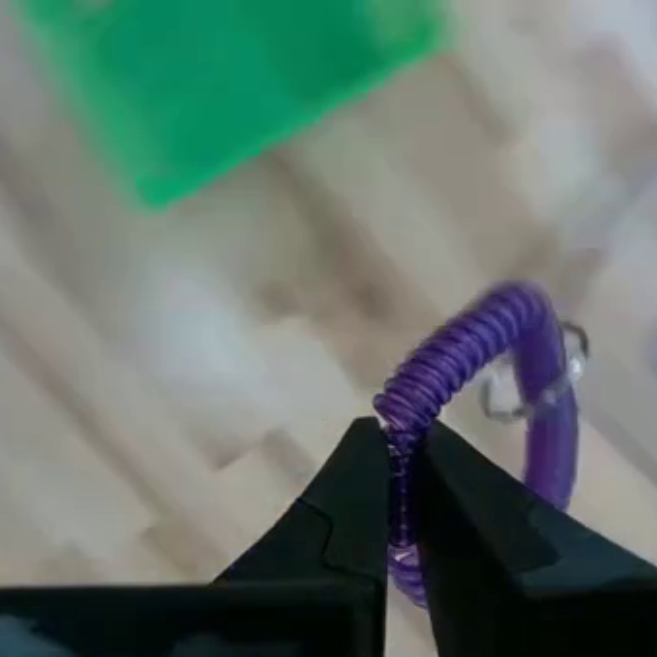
[INFO] left/right shift for the green basket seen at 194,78: 89 mm to the left
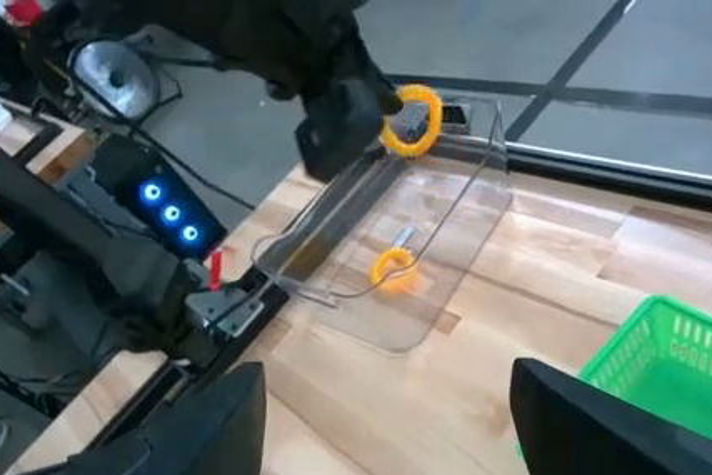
[INFO] left/right shift for the basket seen at 711,377: 245 mm to the right
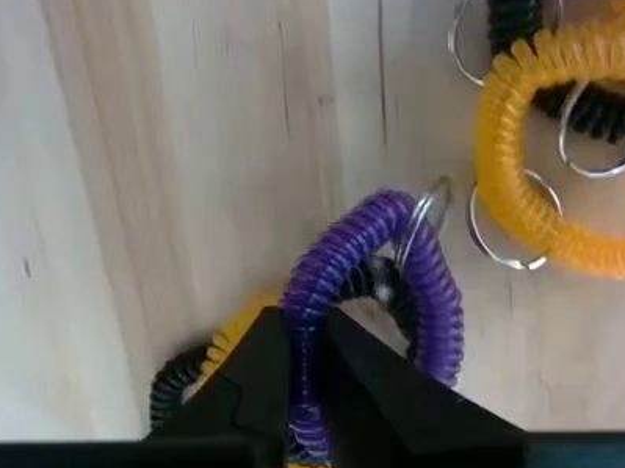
[INFO] left/right shift for the black coil seen at 614,118: 59 mm to the right
